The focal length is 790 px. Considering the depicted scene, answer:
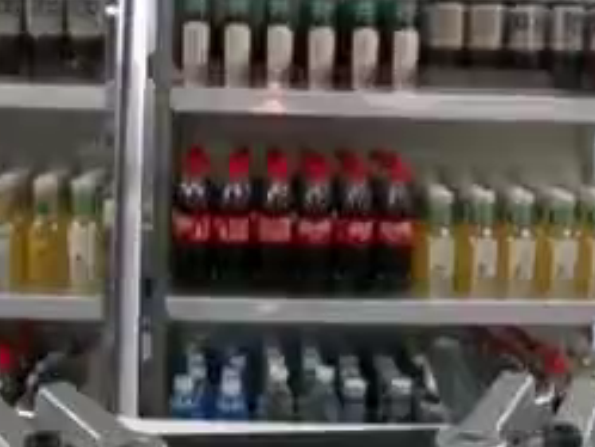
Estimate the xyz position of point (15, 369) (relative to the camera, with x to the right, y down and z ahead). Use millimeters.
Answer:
(-497, 255, 1375)

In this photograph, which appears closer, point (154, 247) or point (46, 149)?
point (154, 247)

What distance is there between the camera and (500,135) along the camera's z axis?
5.675 feet

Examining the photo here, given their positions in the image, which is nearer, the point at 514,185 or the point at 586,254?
the point at 586,254

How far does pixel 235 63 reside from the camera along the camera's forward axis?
1.38 m

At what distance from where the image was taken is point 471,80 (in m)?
1.44

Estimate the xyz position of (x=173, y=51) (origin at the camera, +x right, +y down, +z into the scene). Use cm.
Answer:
(-21.8, -30.0, 136.3)

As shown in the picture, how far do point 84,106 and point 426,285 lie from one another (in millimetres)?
670

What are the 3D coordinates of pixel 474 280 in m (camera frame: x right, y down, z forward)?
(0.308, 0.100, 1.412)

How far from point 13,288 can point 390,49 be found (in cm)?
78.4

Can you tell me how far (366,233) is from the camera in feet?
4.57

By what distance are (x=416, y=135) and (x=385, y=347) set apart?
17.81 inches

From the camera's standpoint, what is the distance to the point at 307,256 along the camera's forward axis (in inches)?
55.27

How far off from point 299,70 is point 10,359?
28.46 inches

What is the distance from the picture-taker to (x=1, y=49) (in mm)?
1350

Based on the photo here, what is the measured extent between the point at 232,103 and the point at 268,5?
0.19m

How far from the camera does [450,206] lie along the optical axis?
4.598ft

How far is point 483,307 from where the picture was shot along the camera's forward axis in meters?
1.39

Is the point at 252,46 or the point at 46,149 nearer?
the point at 252,46

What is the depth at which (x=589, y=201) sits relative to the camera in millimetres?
1431

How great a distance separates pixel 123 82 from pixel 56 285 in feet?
1.24
